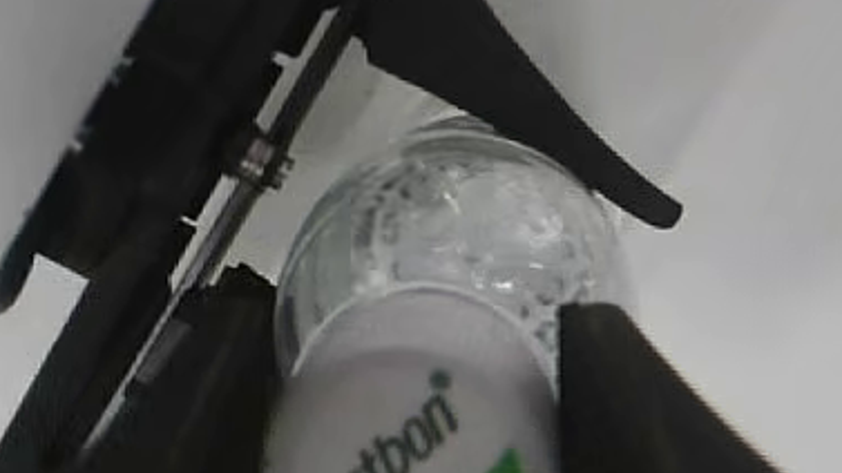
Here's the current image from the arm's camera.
Depth to the cap @ [409, 465], please. [mm]
Answer:
About 97 mm from the camera.
Is 40 mm more than the distance from the fingertips to the bottle @ [380, 393]? Reply YES or NO.
Answer:
YES
